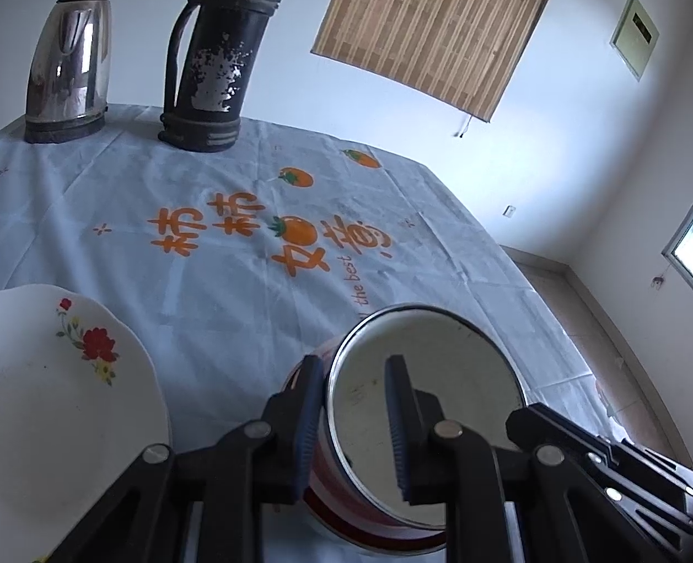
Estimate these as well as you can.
Please identify which of the surface at <632, 226> and the surface at <171, 515> is nearest the camera. Answer: surface at <171, 515>
the surface at <460, 105> further than 70 centimetres from cam
Yes or no? Answer: Yes.
How much farther off is the surface at <107, 150> than the surface at <311, 411> (cm)? Number only. Answer: 28
Find the distance between the surface at <107, 150> and the surface at <568, 173>. In cm, please. Number only. Answer: 290
Can you estimate how far the surface at <171, 515> is from the surface at <455, 68> (cm)? Number only. Answer: 212
Give me the depth of the surface at <568, 173>. In cm, please. Number only. Answer: 220
